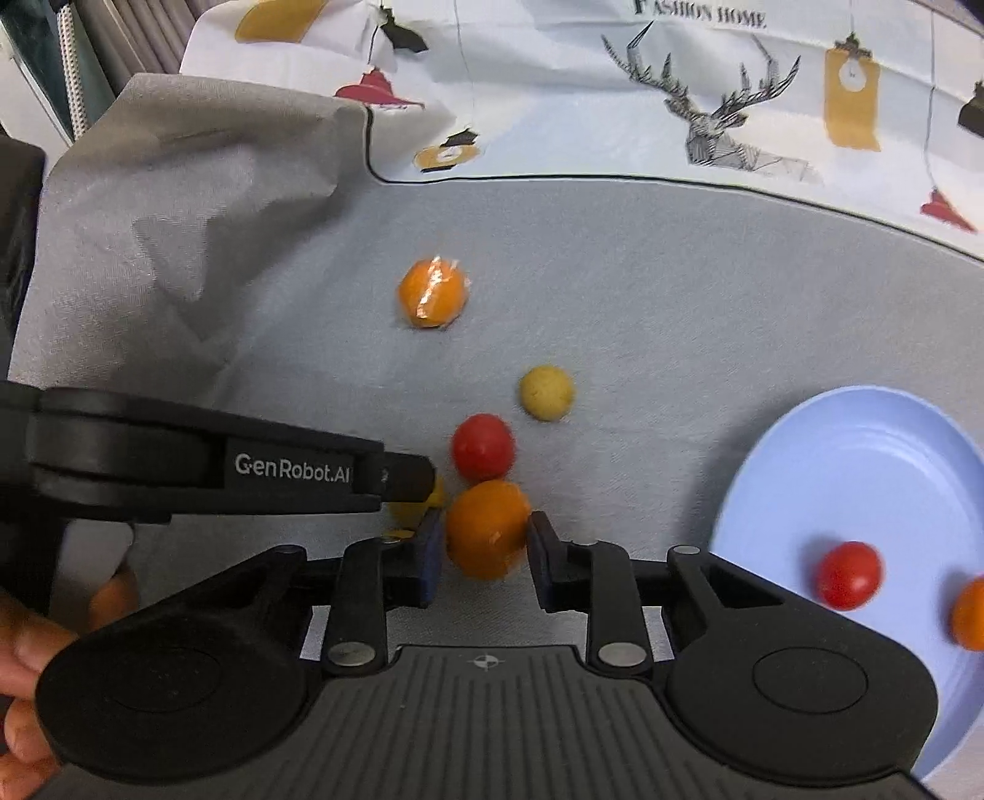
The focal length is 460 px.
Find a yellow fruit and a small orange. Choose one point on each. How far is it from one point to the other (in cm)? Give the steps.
Yellow fruit: at (548, 392), depth ≈ 21.6 cm
Small orange: at (486, 517), depth ≈ 13.8 cm
Offset in the image plane ≈ 5.1 cm
Depth offset = 21.6 - 13.8 = 7.8 cm
Total distance = √(offset in the image plane² + depth offset²) = √(5.1² + 7.8²) = 9.3 cm
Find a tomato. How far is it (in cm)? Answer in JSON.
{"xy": [849, 576], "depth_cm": 13.6}
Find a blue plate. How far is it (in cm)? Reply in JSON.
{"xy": [872, 465], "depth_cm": 17.1}
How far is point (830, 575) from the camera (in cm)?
14.4
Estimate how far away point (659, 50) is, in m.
0.30
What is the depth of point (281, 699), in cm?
4.4
